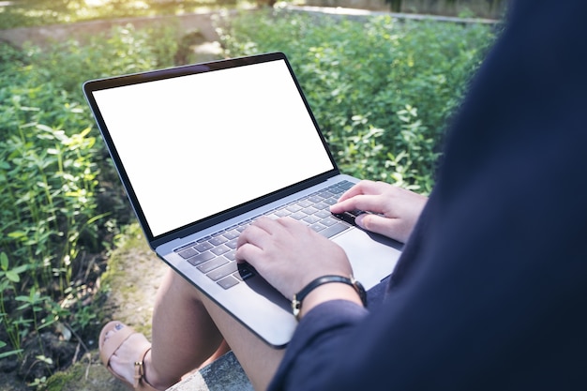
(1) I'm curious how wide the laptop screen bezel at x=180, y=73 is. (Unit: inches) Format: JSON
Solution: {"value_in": 11.8}
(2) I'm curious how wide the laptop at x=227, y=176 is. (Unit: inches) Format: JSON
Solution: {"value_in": 10.2}
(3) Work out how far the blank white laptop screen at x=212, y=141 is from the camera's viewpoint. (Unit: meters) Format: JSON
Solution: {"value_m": 0.921}
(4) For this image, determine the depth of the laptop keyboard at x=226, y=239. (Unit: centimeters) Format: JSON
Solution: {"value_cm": 84.7}
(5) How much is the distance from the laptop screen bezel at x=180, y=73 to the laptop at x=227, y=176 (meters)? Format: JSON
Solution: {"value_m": 0.142}
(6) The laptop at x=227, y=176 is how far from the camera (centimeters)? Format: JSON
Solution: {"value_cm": 91.5}
